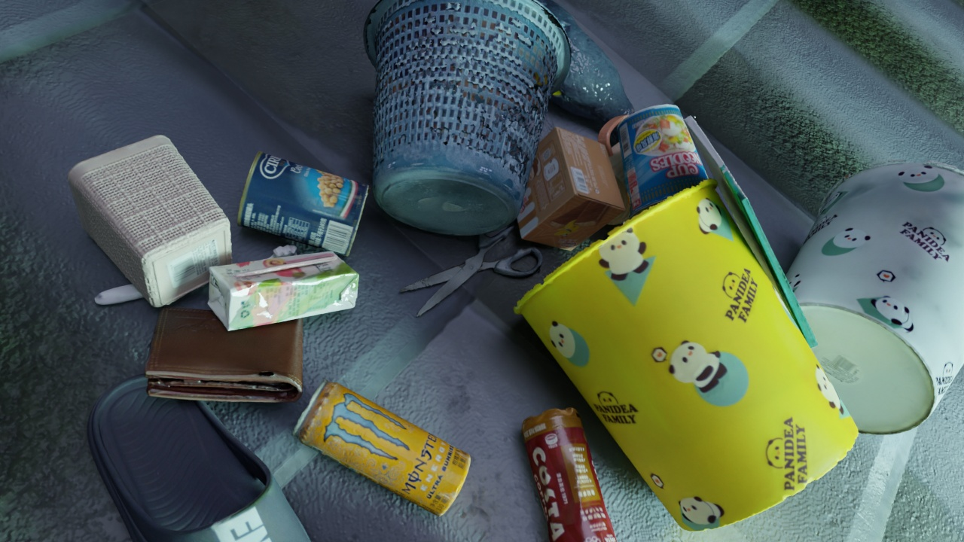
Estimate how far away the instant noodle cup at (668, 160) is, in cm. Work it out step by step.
Edge pixels: (634, 112), (670, 196)
Physical size ~ 10.0 cm
Size in the image = sqrt((670 - 634)**2 + (196 - 112)**2) = 91 px
Focal length ~ 690 px
Distance = focal length * physical size / size in the image = 690 * 10.0 / 91 = 75.8 cm
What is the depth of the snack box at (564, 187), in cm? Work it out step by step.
Edge pixels: (560, 127), (560, 248)
Physical size ~ 13.6 cm
Size in the image = 248 - 127 = 121 px
Distance = focal length * physical size / size in the image = 690 * 13.6 / 121 = 77.6 cm
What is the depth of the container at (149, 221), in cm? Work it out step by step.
Edge pixels: (102, 154), (201, 287)
Physical size ~ 14.4 cm
Size in the image = sqrt((201 - 102)**2 + (287 - 154)**2) = 166 px
Distance = focal length * physical size / size in the image = 690 * 14.4 / 166 = 59.9 cm
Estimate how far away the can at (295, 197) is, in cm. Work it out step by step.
Edge pixels: (244, 185), (360, 220)
Physical size ~ 11.8 cm
Size in the image = sqrt((360 - 244)**2 + (220 - 185)**2) = 121 px
Distance = focal length * physical size / size in the image = 690 * 11.8 / 121 = 67.3 cm
